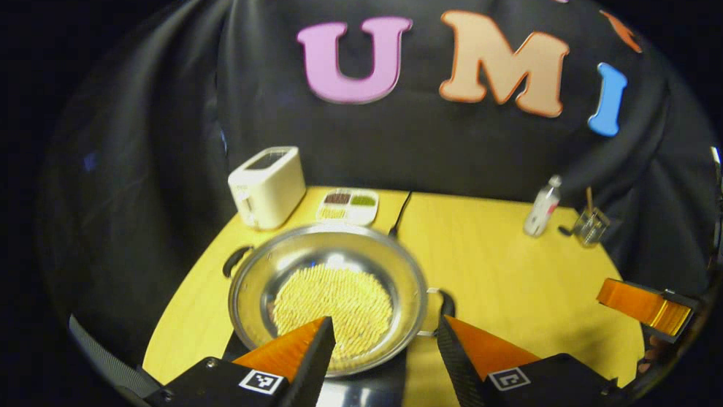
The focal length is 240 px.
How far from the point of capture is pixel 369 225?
558 mm

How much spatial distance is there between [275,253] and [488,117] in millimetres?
583

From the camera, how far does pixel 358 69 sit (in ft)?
1.61

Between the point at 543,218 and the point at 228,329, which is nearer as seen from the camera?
the point at 228,329

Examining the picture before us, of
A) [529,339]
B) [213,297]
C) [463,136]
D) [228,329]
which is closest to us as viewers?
[529,339]

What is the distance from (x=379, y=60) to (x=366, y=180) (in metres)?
0.39

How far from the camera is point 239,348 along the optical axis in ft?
0.86

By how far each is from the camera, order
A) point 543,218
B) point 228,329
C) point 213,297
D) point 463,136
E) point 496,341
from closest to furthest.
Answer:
point 496,341 < point 228,329 < point 213,297 < point 543,218 < point 463,136

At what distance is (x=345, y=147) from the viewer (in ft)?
2.09

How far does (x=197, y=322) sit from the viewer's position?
0.31 meters

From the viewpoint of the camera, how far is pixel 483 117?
49.2cm

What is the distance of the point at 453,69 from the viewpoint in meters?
0.43

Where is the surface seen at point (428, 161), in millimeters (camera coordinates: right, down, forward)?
(181, -132, 614)

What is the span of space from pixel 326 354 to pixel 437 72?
1.969ft

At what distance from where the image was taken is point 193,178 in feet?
2.00

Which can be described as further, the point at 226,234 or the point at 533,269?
the point at 226,234

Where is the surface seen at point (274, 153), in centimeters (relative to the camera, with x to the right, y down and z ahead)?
(-24.8, -16.4, 62.5)

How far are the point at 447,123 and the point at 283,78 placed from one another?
462 millimetres

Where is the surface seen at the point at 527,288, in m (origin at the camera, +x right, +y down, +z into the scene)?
(0.331, 0.189, 0.350)

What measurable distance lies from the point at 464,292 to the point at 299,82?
27.07 inches

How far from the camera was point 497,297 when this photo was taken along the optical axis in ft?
1.14

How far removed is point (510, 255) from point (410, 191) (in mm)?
358

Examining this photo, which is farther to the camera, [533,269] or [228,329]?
[533,269]
